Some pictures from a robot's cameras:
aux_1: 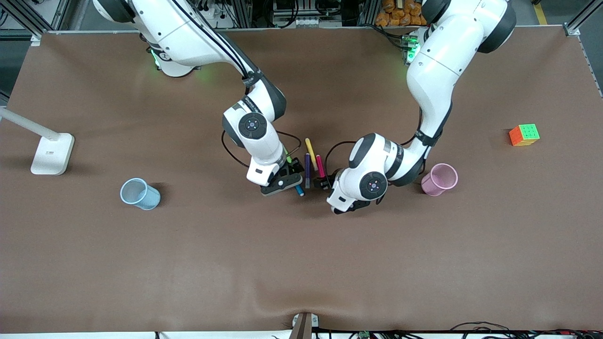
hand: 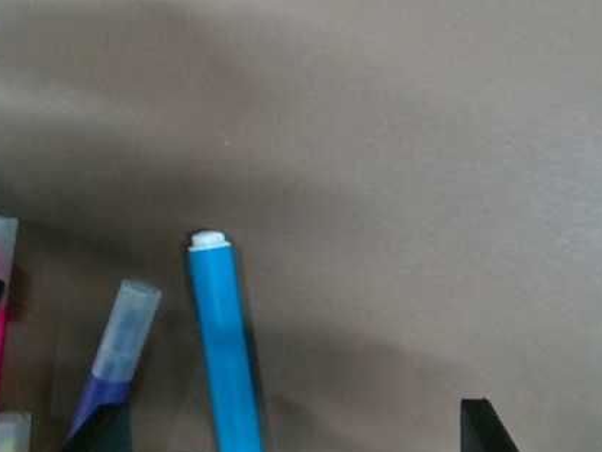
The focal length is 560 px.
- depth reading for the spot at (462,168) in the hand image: 19.9 cm
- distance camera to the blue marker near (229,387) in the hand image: 20.3 cm
